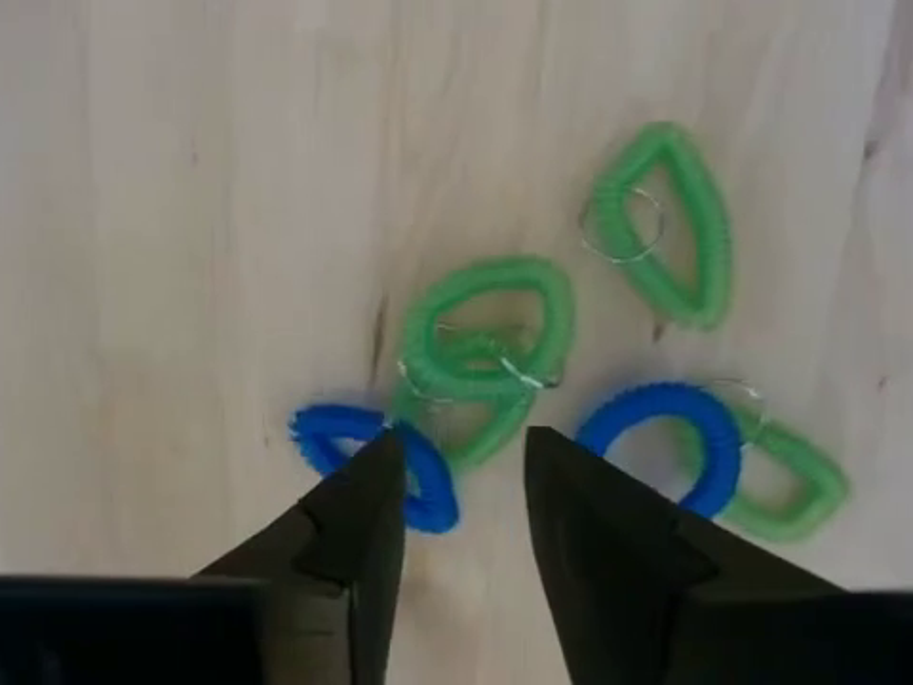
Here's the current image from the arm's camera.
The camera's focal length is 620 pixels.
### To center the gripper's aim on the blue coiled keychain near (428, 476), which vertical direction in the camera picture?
down

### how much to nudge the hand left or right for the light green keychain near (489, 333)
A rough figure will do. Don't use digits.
right two centimetres

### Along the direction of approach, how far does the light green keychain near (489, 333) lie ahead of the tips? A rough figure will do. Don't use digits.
nine centimetres

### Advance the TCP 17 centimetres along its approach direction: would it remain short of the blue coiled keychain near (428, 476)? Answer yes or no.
no

